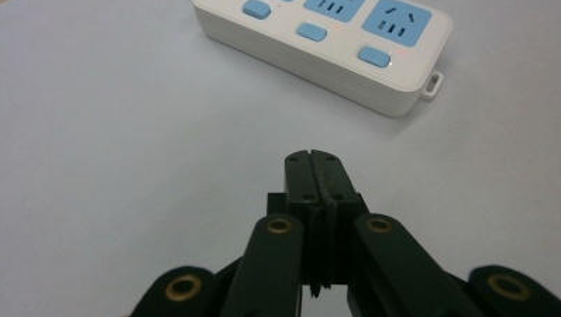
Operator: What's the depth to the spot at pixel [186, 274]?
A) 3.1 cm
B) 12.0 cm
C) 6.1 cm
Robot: C
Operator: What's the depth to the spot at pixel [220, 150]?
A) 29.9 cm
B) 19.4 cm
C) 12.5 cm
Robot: B
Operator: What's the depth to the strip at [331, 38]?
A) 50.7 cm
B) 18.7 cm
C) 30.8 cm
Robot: B
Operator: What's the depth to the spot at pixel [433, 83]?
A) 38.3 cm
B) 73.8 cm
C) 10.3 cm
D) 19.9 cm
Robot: D
